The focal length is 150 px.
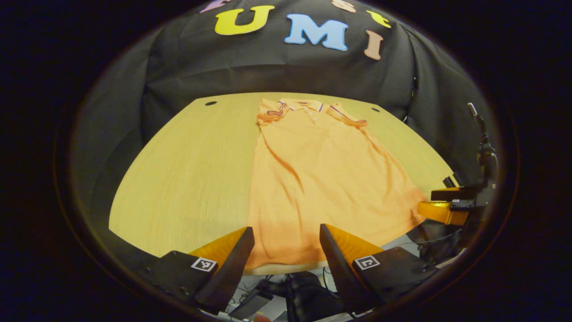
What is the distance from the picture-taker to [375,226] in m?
0.199

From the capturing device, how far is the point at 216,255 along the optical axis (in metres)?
0.080

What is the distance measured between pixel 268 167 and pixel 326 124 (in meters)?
0.276

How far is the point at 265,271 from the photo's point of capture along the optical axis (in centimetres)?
14.6

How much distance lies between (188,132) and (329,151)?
43.1cm

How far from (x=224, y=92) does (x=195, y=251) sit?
2.795 feet

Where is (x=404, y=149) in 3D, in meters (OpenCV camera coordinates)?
(0.433, -0.064, 0.391)

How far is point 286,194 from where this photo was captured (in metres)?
0.244

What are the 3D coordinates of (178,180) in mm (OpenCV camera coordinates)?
(-232, 39, 243)

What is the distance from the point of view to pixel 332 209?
22.6 centimetres

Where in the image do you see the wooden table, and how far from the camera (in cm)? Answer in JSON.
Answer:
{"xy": [187, 179], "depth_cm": 24.8}

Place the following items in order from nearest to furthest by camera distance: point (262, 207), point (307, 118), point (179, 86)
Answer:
point (262, 207), point (307, 118), point (179, 86)

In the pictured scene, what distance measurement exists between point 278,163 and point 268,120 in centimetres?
18.7

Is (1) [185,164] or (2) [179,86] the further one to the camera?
(2) [179,86]

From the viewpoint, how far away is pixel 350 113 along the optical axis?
1.834ft

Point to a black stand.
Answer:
(485, 152)

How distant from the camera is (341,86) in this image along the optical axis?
69.6cm

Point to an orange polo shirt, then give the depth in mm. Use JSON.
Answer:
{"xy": [321, 179], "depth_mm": 271}

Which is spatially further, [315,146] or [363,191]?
[315,146]

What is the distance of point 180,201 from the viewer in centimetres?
20.9
